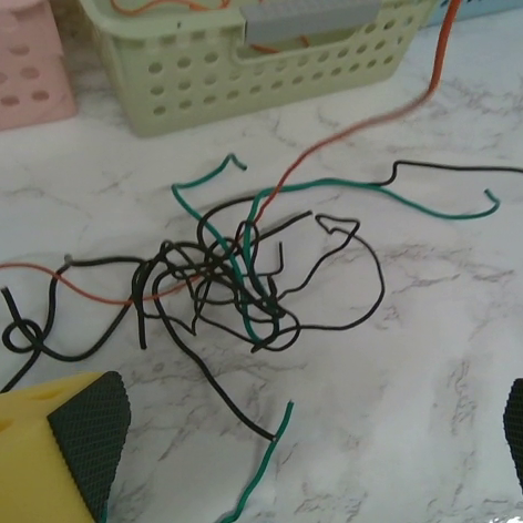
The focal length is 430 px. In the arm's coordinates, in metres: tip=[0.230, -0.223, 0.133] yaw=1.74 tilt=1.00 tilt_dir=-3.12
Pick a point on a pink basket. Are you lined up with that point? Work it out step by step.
Pink basket: at (16, 85)
Going straight down, the gripper lands at: (260, 444)
Offset right in the image ≈ -0.139 m
Offset up in the image ≈ 0.160 m
Image right, in the arm's axes = (cos(yaw), sin(yaw)) = (cos(1.74), sin(1.74)) = (-0.168, 0.986)
Image up, in the arm's axes = (-sin(yaw), cos(yaw)) = (-0.986, -0.168)
Move = offset right × image right + offset up × image up = -0.139 × (-0.168, 0.986) + 0.160 × (-0.986, -0.168) = (-0.134, -0.164) m
Target = tip + move = (0.230, -0.223) + (-0.134, -0.164) = (0.096, -0.387) m
Distance to move = √((-0.134)² + (-0.164)²) = 0.212 m
Lined up (within 0.02 m)? 0.212 ≥ 0.02, so no
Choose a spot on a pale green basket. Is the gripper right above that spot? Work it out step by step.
Pale green basket: at (183, 69)
Going straight down, the gripper lands at: (260, 444)
Offset right in the image ≈ -0.057 m
Offset up in the image ≈ 0.170 m
Image right, in the arm's axes = (cos(yaw), sin(yaw)) = (cos(1.74), sin(1.74)) = (-0.168, 0.986)
Image up, in the arm's axes = (-sin(yaw), cos(yaw)) = (-0.986, -0.168)
Move = offset right × image right + offset up × image up = -0.057 × (-0.168, 0.986) + 0.170 × (-0.986, -0.168) = (-0.158, -0.085) m
Target = tip + move = (0.230, -0.223) + (-0.158, -0.085) = (0.072, -0.308) m
Distance to move = √((-0.158)² + (-0.085)²) = 0.179 m
Lined up (within 0.02 m)? 0.179 ≥ 0.02, so no
